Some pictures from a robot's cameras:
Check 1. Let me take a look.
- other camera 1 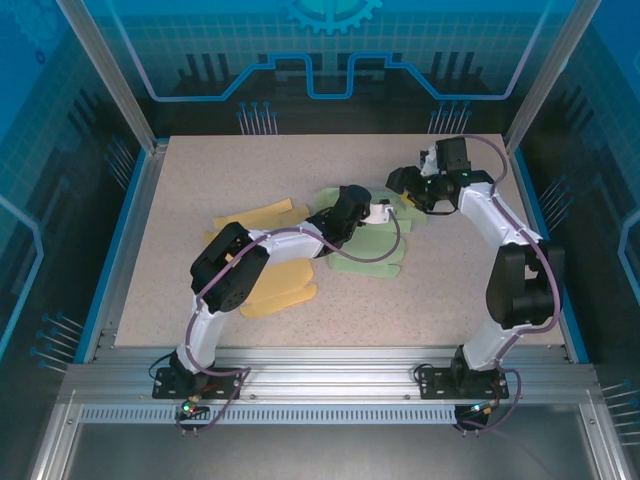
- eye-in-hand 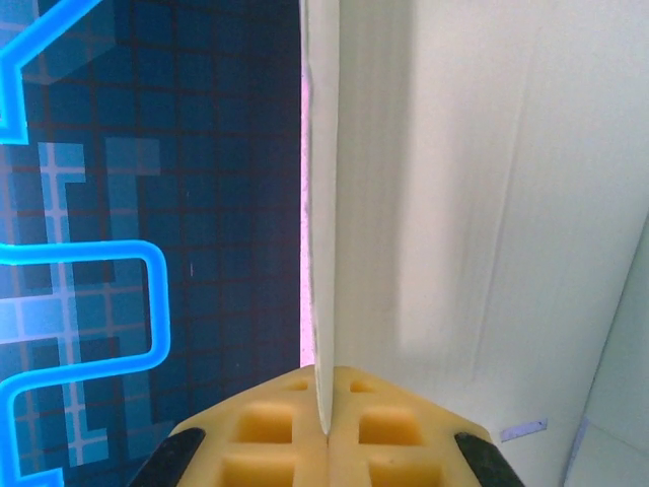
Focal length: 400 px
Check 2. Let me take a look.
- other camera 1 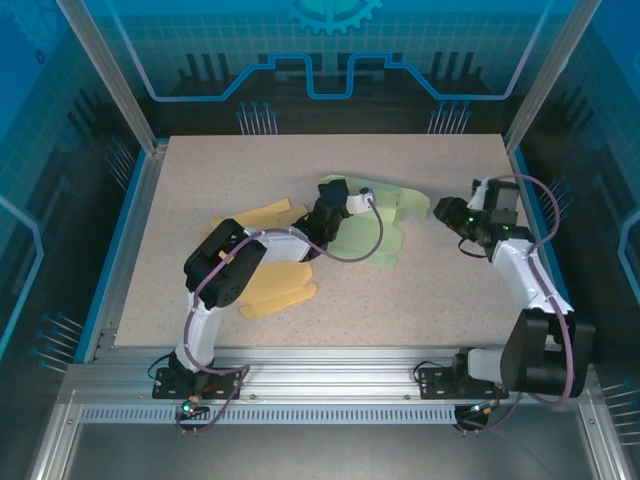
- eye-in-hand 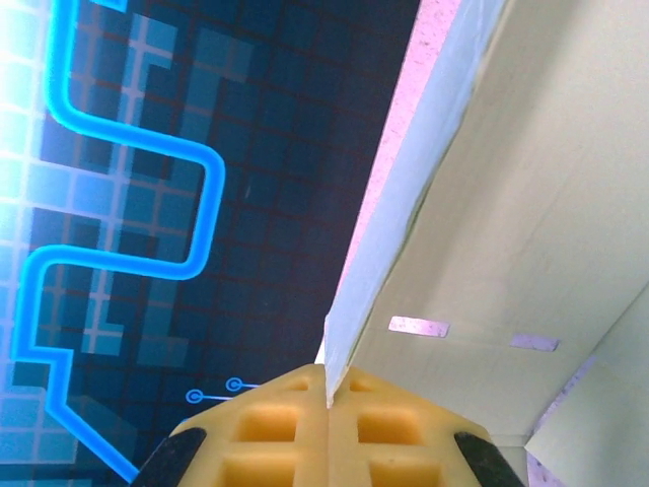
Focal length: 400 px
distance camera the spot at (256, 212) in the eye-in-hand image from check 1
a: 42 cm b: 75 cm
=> a
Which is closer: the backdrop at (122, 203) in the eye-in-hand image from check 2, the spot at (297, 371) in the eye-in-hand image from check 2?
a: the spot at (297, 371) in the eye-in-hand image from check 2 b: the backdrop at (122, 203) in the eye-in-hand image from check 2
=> a
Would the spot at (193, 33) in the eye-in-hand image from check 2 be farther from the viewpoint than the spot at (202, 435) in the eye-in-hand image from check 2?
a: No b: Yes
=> b
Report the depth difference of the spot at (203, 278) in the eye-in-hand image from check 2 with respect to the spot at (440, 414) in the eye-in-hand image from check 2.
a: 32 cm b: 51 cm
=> a
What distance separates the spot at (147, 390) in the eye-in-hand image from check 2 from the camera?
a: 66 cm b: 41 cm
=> b
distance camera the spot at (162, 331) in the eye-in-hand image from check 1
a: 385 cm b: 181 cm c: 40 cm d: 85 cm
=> c
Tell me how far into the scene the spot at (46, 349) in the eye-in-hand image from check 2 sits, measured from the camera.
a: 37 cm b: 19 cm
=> a
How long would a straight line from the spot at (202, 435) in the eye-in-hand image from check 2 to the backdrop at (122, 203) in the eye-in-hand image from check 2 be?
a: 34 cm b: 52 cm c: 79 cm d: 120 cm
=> a
